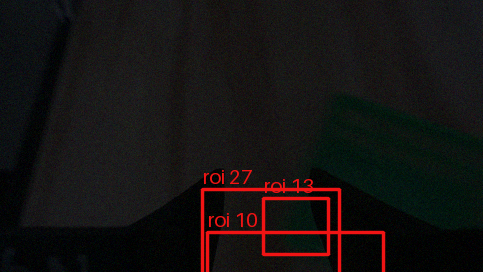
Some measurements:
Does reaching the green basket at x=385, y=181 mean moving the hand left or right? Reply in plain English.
Relative to the end effector, the green basket at x=385, y=181 falls on the right.
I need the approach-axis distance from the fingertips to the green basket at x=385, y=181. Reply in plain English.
The axial distance from the jaws to the green basket at x=385, y=181 is 10.0 cm.
